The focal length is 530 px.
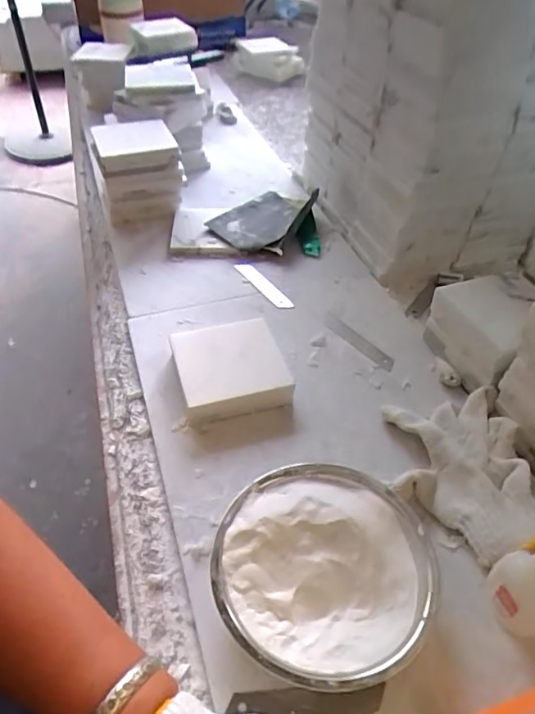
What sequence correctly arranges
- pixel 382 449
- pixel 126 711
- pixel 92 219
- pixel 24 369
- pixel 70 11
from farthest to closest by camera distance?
pixel 24 369 > pixel 70 11 > pixel 92 219 > pixel 382 449 > pixel 126 711

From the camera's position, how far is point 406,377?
0.54 m

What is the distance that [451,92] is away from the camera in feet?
1.66

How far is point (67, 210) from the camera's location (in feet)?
6.79

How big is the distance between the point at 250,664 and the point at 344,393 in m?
0.26

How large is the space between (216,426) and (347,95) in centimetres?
44.5

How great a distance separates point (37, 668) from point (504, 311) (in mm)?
454

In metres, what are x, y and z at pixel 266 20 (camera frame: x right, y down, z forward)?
(-0.002, -0.789, 1.235)

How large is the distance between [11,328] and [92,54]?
45.20 inches

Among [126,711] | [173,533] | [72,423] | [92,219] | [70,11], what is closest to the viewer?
[126,711]

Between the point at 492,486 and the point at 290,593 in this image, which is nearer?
the point at 290,593

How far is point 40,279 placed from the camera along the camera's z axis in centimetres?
187.3

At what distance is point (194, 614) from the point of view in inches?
14.83

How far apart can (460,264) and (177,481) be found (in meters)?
0.46

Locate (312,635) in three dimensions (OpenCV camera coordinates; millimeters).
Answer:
(29, 180, 342)

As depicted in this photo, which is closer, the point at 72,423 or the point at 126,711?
the point at 126,711

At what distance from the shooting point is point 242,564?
0.36m

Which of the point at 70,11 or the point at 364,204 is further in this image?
the point at 70,11

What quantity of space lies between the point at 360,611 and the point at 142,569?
0.546ft

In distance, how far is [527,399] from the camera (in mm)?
445

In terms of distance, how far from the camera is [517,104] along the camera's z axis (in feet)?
1.77

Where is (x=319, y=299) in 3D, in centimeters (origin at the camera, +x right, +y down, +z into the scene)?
(6.2, -6.9, 62.8)

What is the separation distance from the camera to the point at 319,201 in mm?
778
